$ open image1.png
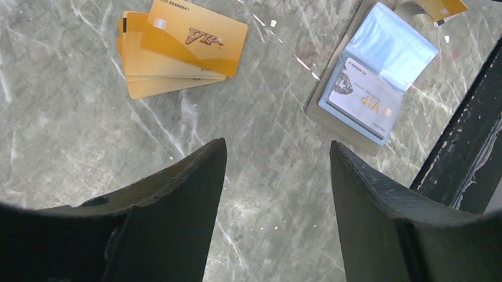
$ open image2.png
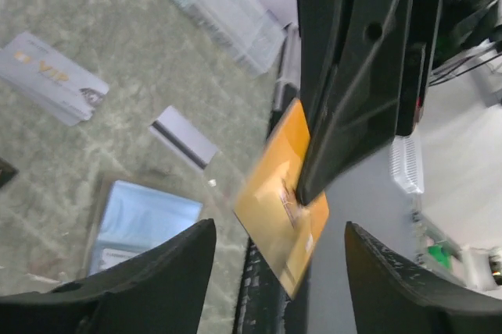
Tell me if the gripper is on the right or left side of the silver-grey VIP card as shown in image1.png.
Left
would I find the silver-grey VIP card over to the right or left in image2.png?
Left
